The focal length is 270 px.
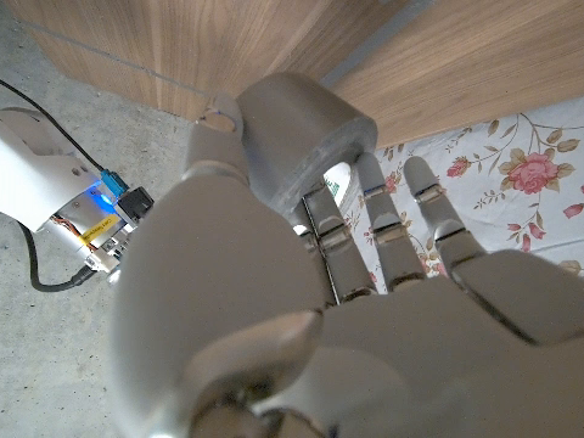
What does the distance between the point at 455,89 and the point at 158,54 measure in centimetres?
48.9

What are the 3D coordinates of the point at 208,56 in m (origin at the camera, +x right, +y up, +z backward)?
(-0.137, 0.246, -0.457)

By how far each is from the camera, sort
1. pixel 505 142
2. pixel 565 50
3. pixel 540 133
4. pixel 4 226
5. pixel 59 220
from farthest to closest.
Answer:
pixel 4 226 > pixel 505 142 > pixel 540 133 > pixel 565 50 > pixel 59 220

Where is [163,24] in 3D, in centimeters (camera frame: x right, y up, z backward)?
(-18.5, 25.8, -40.4)

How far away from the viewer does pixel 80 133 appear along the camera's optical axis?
701 mm

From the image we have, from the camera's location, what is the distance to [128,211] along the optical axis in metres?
0.280

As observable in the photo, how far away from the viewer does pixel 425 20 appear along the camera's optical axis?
29.3cm

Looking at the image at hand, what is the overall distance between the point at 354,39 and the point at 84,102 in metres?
0.701

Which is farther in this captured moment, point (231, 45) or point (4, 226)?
point (4, 226)

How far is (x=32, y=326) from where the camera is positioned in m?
0.672

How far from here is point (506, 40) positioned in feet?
0.965

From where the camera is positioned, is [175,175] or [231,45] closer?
[231,45]

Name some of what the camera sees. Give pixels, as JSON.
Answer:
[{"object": "roll", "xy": [304, 132]}]

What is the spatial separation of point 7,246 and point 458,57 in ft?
3.141

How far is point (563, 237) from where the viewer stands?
34.4 centimetres

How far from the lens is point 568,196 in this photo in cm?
34.8

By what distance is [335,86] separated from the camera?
457 millimetres

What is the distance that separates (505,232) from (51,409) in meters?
1.065
